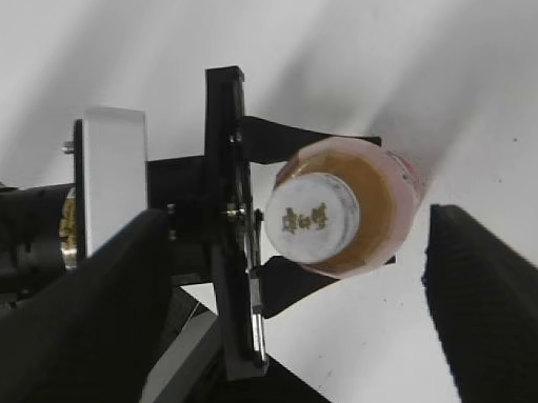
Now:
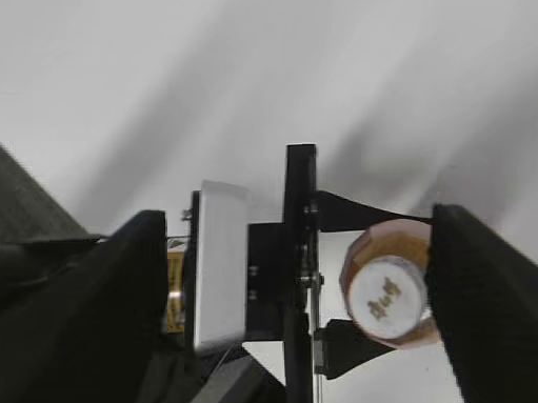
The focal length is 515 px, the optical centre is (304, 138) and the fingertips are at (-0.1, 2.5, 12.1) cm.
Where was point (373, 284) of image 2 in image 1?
[294, 202]
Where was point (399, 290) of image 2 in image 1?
[324, 208]
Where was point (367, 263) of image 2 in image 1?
[287, 181]
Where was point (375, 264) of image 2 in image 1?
[296, 181]
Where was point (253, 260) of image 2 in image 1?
[166, 196]
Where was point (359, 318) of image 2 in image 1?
[280, 243]
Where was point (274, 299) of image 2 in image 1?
[198, 238]
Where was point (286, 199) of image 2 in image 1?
[208, 129]
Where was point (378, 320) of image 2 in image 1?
[299, 239]
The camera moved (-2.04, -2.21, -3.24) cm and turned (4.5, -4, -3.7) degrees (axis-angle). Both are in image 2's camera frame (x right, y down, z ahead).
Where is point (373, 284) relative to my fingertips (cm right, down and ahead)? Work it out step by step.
In image 1: (294, 202)
Lens distortion: small
Without the rotation = (294, 202) rotated by (-4.5, 4, 3.7) degrees = (325, 244)
Disparity in x = 325 - 373 = -48 px
Pixels from centre = 325 - 304 = 21 px
Depth = (focal length * move right - pixels from centre * move ahead) / disparity = (515 * (-2.04) - 21 * (-3.24)) / (-48) = (-1050.6 - (-68.04)) / (-48) = -982.56 / (-48) = 20.5 cm
Right of the camera = (x - centre x) * depth / focal length = (373 - 304) * 20.5 / 515 = 2.7 cm
Down from the camera = (y - centre y) * depth / focal length = (284 - 138) * 20.5 / 515 = 5.8 cm
Offset = (right, down, depth) - fingertips = (2.7, 5.8, 20.5) - (-0.1, 2.5, 12.1) = (2.8, 3.3, 8.4) cm
Is that point where the fingertips would close? no
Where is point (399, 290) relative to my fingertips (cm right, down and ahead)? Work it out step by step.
In image 1: (324, 208)
Lens distortion: small
Without the rotation = (324, 208) rotated by (-4.5, 4, 3.7) degrees = (355, 253)
Disparity in x = 355 - 399 = -44 px
Pixels from centre = 355 - 304 = 51 px
Depth = (focal length * move right - pixels from centre * move ahead) / disparity = (515 * (-2.04) - 51 * (-3.24)) / (-44) = (-1050.6 - (-165.24)) / (-44) = -885.36 / (-44) = 20.1 cm
Right of the camera = (x - centre x) * depth / focal length = (399 - 304) * 20.1 / 515 = 3.7 cm
Down from the camera = (y - centre y) * depth / focal length = (290 - 138) * 20.1 / 515 = 5.9 cm
Offset = (right, down, depth) - fingertips = (3.7, 5.9, 20.1) - (-0.1, 2.5, 12.1) = (3.8, 3.4, 8.0) cm
Is that point where the fingertips would close? no
